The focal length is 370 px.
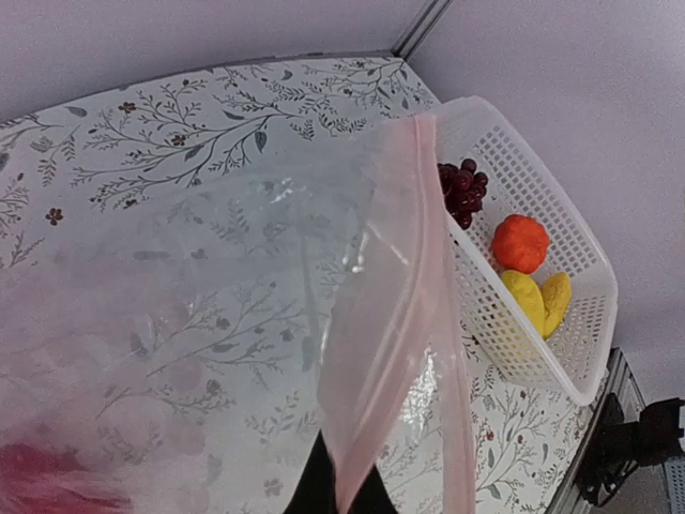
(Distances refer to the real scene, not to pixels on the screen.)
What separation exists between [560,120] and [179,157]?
0.566 metres

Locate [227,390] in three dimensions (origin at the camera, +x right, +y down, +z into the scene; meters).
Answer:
(-0.088, 0.109, 0.265)

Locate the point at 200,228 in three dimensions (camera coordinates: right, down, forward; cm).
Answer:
(-12.5, -2.1, 31.3)

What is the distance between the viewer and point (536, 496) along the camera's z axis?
0.341 meters

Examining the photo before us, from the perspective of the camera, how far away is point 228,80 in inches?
15.87

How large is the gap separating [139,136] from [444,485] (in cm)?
46.5

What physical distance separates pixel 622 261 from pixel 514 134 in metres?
0.316

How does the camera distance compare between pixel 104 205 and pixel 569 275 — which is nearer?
pixel 104 205

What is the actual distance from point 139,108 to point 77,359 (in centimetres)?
26.2

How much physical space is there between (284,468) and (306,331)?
0.121 meters

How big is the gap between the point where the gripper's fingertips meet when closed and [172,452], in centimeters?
20.6

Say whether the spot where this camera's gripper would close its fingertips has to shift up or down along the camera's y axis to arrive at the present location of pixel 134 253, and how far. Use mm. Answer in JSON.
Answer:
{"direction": "up", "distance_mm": 51}

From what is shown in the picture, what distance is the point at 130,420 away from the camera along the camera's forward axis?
0.728ft

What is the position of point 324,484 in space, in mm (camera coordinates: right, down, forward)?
(-3, 47, 64)

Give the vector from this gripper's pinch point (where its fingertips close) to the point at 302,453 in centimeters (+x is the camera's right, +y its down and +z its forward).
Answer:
(-3.0, 11.3, 17.4)

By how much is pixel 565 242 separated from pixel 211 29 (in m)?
0.558

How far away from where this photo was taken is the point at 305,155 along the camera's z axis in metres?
0.398

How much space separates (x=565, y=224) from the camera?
45.9cm

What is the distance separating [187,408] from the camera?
0.805 feet

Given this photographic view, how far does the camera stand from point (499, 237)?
443 millimetres

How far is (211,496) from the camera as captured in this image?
222 mm

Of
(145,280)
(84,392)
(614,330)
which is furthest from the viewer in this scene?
(614,330)

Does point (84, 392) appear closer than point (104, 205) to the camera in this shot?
Yes

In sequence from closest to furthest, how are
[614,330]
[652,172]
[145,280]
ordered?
1. [145,280]
2. [652,172]
3. [614,330]

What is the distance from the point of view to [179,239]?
0.981 ft

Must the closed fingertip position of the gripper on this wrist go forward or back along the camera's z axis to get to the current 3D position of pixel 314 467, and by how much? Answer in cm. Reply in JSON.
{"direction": "back", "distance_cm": 2.4}

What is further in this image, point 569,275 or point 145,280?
point 569,275
